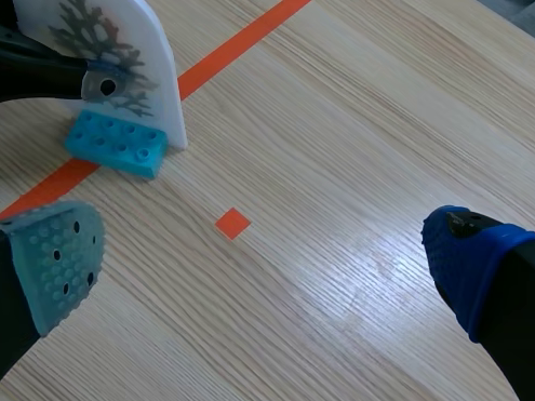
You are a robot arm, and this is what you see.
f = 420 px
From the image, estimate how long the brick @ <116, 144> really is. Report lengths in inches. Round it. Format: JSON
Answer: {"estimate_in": 3}
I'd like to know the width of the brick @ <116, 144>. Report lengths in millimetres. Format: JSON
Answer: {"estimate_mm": 36}
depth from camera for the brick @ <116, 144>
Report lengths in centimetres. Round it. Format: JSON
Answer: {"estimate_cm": 31}
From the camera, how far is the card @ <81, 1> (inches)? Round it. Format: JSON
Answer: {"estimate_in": 9}
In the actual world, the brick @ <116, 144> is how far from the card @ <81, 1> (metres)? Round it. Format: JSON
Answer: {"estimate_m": 0.10}
